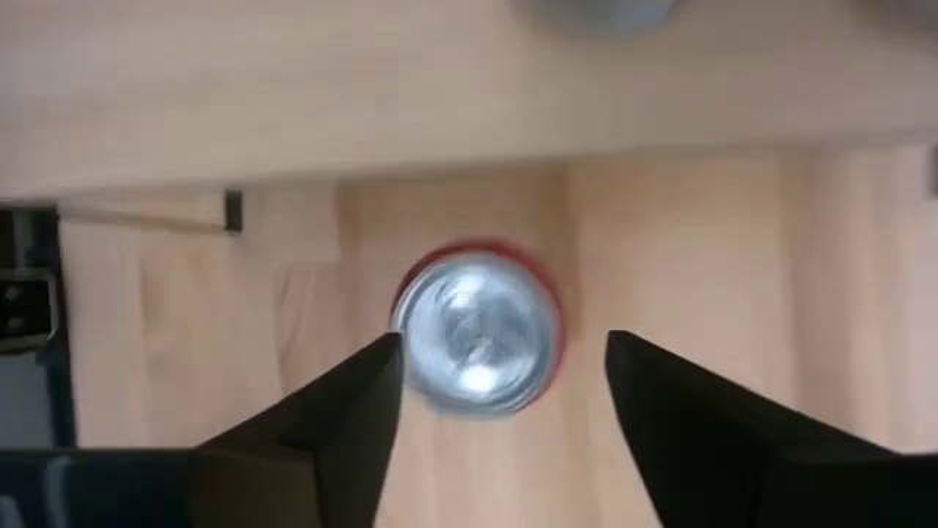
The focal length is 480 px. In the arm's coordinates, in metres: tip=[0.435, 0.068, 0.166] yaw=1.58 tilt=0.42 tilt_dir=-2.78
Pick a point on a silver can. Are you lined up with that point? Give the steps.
Silver can: pixel (477, 321)
Spot straight below the gripper: (519, 327)
Offset right in the image ~ -0.014 m
Offset up in the image ~ 0.002 m
Image right, in the arm's axes = (cos(yaw), sin(yaw)) = (cos(1.58), sin(1.58)) = (-0.009, 1.000)
Image up, in the arm's axes = (-sin(yaw), cos(yaw)) = (-1.000, -0.009)
Move = offset right * image right + offset up * image up = -0.014 * (-0.009, 1.000) + 0.002 * (-1.000, -0.009) = (-0.002, -0.014) m
New position = tip + move = (0.435, 0.068) + (-0.002, -0.014) = (0.433, 0.054) m
Length of the move = sqrt((-0.002)**2 + (-0.014)**2) = 0.014 m
Lined up (within 0.02 m)? 0.014 < 0.02, so yes
